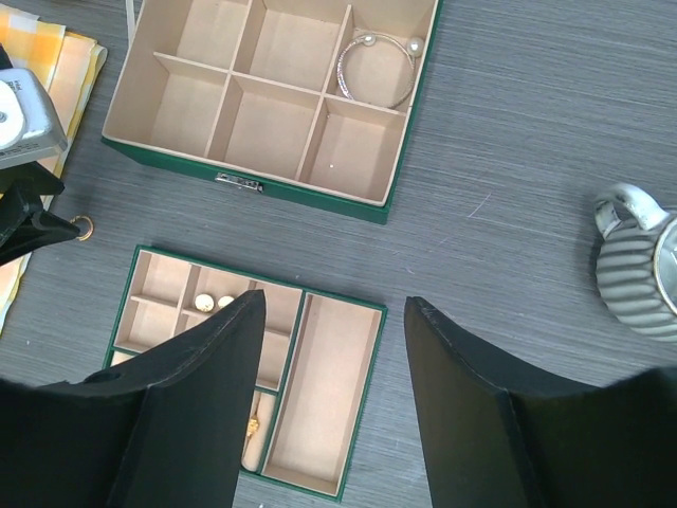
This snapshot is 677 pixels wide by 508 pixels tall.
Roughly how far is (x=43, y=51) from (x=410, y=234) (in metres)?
0.379

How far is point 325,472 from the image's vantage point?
337 mm

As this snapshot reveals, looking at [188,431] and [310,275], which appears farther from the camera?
[310,275]

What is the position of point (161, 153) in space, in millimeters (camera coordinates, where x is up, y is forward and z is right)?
(76, 313, -136)

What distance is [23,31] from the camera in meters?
0.385

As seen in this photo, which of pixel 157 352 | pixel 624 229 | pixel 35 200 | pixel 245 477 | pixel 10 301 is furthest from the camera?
pixel 10 301

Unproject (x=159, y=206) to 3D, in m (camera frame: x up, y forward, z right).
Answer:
(0.042, 0.369, -0.162)

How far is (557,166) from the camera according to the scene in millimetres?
350

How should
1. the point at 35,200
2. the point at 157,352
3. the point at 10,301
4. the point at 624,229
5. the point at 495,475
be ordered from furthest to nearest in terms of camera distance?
the point at 10,301, the point at 624,229, the point at 35,200, the point at 157,352, the point at 495,475

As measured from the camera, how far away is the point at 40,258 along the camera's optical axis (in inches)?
14.63

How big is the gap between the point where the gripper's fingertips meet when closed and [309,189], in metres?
0.172

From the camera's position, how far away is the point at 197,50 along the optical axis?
0.374 m

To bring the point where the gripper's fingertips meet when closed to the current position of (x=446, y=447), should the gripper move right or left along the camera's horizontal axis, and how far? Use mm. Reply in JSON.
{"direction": "right", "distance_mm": 27}

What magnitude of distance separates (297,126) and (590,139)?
252 millimetres

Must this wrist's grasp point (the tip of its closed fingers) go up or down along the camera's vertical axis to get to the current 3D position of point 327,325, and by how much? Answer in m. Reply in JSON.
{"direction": "down", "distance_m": 0.042}

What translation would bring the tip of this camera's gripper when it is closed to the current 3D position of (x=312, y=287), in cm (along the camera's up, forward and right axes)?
(-1.1, 20.5, -2.1)

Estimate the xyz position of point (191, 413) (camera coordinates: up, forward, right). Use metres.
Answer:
(-0.031, 0.079, -0.028)

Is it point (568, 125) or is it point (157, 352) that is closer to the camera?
point (157, 352)

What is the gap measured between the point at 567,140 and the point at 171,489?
383 millimetres

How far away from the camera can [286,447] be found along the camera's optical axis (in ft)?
1.120

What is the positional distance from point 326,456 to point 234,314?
0.267 metres

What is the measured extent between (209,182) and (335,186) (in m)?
0.113

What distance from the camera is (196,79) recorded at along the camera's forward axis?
37.1 cm

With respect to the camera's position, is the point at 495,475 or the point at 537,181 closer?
the point at 495,475

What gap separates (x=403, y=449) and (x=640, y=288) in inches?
8.37

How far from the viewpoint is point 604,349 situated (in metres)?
0.335

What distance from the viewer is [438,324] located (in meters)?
0.110
